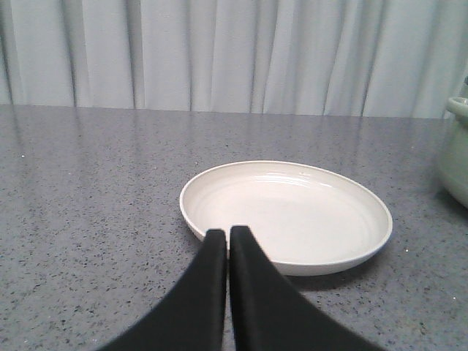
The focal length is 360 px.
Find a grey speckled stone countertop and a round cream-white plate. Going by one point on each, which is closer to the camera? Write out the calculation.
Grey speckled stone countertop: pixel (87, 190), depth ~ 41.9 cm
Round cream-white plate: pixel (293, 213), depth ~ 37.0 cm
Depths: 37.0 < 41.9
Closer to the camera: round cream-white plate
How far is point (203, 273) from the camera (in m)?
0.09
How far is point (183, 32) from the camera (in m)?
0.72
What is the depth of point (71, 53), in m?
0.75
